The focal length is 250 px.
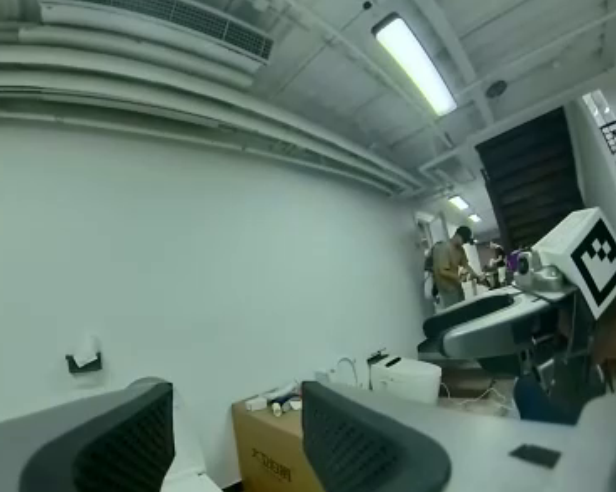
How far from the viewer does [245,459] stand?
1247 millimetres

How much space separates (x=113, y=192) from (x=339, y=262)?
6.950 ft

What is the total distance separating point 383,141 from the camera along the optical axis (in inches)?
126.65

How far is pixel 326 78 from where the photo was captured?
203.7 centimetres

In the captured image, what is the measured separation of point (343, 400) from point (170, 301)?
5.013 feet

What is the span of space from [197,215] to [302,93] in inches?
59.02

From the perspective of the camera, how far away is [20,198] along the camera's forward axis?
2.707 ft

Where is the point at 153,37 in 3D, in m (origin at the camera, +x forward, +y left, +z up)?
(1.044, 0.794, 1.225)

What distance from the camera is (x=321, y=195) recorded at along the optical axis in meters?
2.761

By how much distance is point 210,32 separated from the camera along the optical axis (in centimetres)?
112.3

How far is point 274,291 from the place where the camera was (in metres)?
1.926

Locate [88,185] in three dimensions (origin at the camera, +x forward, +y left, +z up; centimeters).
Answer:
(113.6, 128.4, 39.6)

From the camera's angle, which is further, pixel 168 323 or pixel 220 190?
pixel 220 190

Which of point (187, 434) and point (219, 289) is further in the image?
point (219, 289)

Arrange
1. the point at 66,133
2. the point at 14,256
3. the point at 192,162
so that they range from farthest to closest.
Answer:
the point at 192,162 > the point at 66,133 > the point at 14,256

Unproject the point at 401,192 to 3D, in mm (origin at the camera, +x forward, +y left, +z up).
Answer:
(4043, -1498, 846)

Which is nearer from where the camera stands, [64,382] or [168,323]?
[64,382]

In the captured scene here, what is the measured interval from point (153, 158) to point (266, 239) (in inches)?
41.35

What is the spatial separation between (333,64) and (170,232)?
1.849m

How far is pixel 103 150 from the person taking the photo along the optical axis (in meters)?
1.249

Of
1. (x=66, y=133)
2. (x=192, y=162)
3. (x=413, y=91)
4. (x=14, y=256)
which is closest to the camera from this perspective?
(x=14, y=256)

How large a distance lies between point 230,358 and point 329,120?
2.477 meters

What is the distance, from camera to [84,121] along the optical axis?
1.126 m
